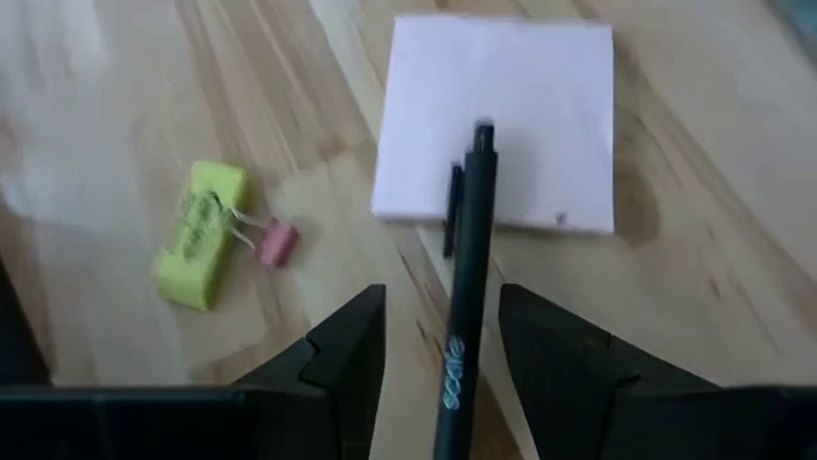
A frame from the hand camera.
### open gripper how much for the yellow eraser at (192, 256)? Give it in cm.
About 2.2 cm

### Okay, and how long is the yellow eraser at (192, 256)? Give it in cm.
About 5.0 cm

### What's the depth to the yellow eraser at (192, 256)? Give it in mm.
About 139 mm

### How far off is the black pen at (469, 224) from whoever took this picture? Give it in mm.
About 120 mm

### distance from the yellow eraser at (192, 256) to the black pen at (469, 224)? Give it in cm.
About 9.3 cm

